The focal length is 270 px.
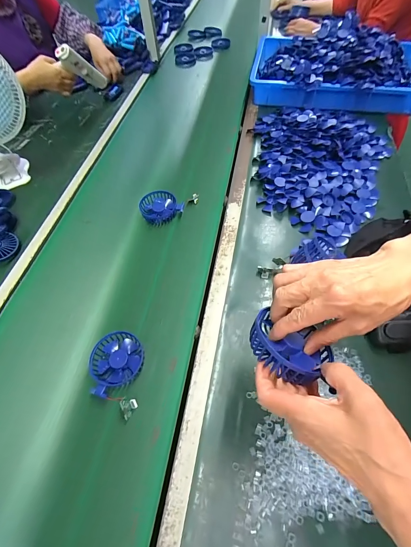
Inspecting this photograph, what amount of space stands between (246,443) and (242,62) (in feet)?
4.803

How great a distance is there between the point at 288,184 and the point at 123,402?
57.1 centimetres

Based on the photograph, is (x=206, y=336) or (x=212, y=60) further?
(x=212, y=60)

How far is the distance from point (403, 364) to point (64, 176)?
920 millimetres

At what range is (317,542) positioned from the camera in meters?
0.332

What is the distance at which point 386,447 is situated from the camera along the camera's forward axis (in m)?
0.191

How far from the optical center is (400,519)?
7.29 inches

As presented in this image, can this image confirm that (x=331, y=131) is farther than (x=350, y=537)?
Yes

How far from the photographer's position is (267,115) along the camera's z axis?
830mm

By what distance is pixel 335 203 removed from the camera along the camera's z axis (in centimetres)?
60.8

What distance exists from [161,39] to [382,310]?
1525 millimetres

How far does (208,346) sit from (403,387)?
343 millimetres

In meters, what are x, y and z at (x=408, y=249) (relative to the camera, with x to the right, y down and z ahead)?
(0.196, -0.024, 0.261)

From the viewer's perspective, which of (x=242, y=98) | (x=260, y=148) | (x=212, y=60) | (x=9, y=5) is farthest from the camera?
(x=242, y=98)

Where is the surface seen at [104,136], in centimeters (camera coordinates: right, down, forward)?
(-32.2, -43.6, 86.0)

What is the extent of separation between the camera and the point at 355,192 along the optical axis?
641mm

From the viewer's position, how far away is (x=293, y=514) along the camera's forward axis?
13.62 inches

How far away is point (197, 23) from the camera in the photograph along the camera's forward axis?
1898 mm

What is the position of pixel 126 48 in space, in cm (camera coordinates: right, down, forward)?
(-30.5, -86.4, 103.6)

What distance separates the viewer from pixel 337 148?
702 mm

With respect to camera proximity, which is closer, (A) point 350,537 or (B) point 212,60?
(A) point 350,537

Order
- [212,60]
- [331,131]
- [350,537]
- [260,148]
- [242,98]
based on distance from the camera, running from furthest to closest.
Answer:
[242,98]
[212,60]
[260,148]
[331,131]
[350,537]

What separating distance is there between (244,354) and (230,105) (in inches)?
53.50
